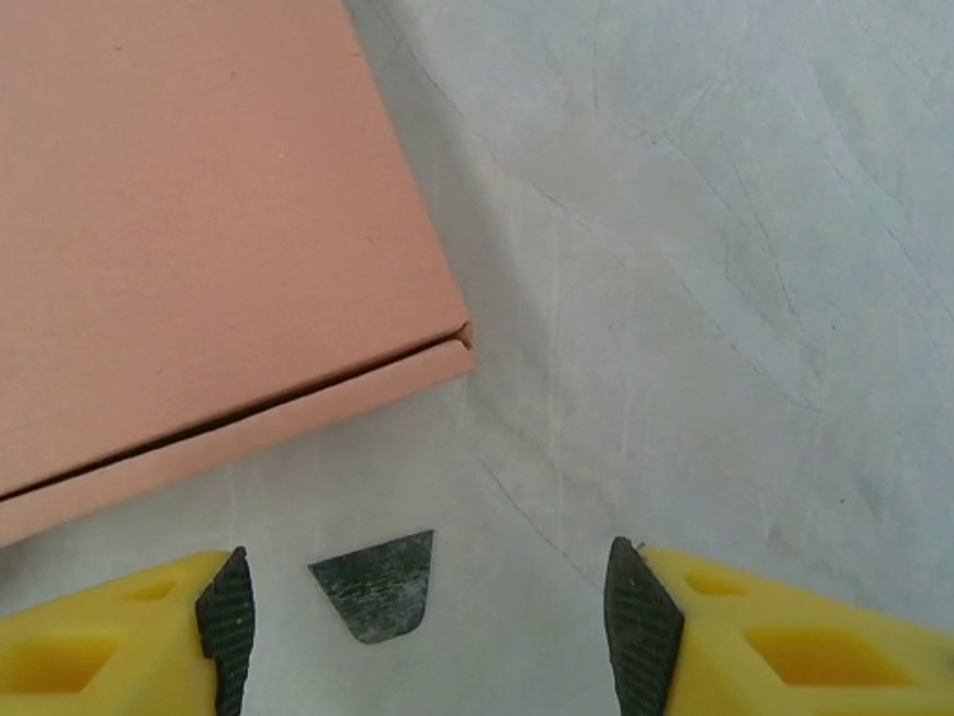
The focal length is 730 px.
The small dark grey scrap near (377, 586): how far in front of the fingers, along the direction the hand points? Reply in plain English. Along where the gripper points, the separation between its tips and the small dark grey scrap near (377, 586) is 50 millimeters.
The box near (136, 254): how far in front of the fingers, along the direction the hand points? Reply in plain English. Along where the gripper points, the separation between its tips and the box near (136, 254) is 49 millimeters.
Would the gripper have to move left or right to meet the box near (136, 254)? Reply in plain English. Relative to the end effector, the box near (136, 254) falls on the left.
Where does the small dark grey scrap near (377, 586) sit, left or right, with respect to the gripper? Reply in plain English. Relative to my fingers, the small dark grey scrap near (377, 586) is on my left.
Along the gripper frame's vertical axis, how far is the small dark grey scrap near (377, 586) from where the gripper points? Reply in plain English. For the arm to point straight at the small dark grey scrap near (377, 586), its up/down shift in gripper coordinates is 52 millimeters down.
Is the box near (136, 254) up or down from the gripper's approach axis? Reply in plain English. In the gripper's own frame, pointing straight at the box near (136, 254) requires the gripper to move up.
